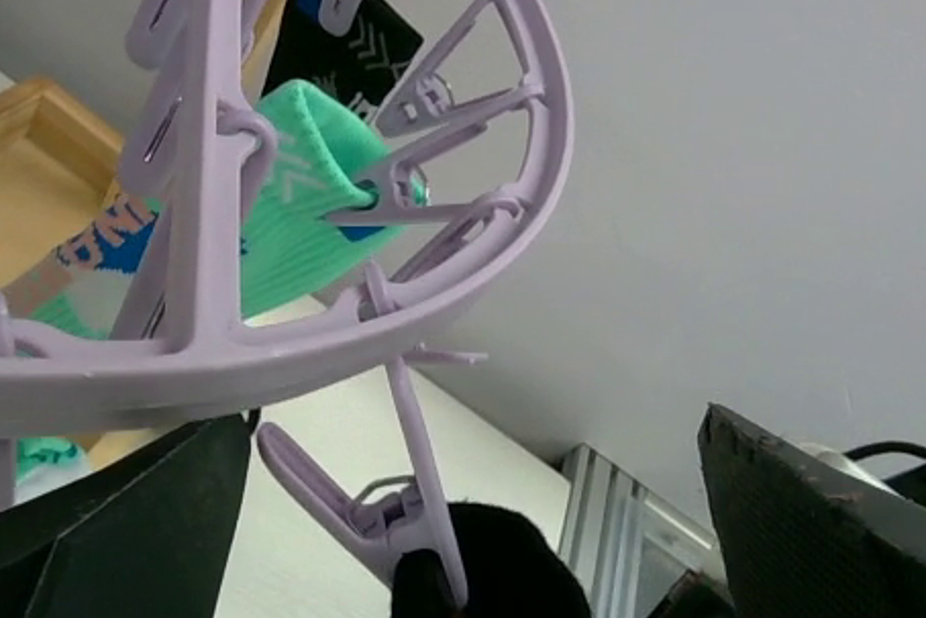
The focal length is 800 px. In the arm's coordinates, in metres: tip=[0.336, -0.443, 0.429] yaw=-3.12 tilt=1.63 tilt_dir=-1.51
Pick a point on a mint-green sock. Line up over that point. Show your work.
Mint-green sock: pixel (311, 207)
Where the gripper would land: below the picture
Offset right in the picture ~ -0.026 m
Offset up in the picture ~ 0.102 m
Picture right, in the arm's axes = (cos(yaw), sin(yaw)) = (cos(-3.12), sin(-3.12)) = (-1.000, -0.022)
Picture up, in the arm's axes = (-sin(yaw), cos(yaw)) = (0.022, -1.000)
Move = offset right * picture right + offset up * picture up = -0.026 * (-1.000, -0.022) + 0.102 * (0.022, -1.000) = (0.028, -0.101) m
Target = tip + move = (0.336, -0.443) + (0.028, -0.101) = (0.364, -0.544) m
Length of the move = sqrt(0.028**2 + (-0.101)**2) = 0.105 m
Already lined up (within 0.02 m)? 0.105 >= 0.02, so no
